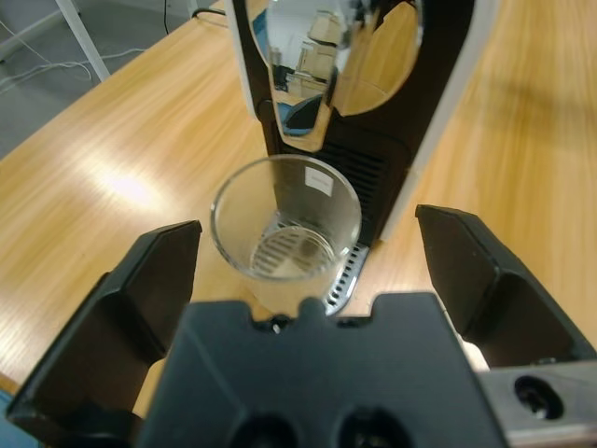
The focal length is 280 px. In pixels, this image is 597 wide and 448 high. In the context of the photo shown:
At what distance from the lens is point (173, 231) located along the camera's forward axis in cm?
9.9

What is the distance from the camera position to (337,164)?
15.9cm

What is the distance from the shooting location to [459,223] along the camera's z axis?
9.0 centimetres

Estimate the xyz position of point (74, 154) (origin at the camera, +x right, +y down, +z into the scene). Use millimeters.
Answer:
(-254, -96, 302)

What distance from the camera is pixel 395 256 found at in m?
0.24

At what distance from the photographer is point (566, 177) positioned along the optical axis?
285 millimetres

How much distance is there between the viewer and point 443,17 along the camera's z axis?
8.6cm

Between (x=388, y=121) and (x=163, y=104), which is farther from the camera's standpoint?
(x=163, y=104)

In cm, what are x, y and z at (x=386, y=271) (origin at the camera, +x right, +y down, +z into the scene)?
(7.0, 2.5, 23.5)

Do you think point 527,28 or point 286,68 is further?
point 527,28

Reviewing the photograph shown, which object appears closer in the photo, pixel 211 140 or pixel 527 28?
pixel 211 140

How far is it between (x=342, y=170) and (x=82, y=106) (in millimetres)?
372

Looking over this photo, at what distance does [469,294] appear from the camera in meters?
0.08

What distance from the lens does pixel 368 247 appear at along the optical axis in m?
0.22

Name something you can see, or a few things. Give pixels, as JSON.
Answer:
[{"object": "glass", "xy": [284, 229]}, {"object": "machine", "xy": [373, 113]}]

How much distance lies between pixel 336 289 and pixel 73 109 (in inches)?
15.55

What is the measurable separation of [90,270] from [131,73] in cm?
29.4

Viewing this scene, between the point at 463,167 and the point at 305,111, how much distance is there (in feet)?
0.85
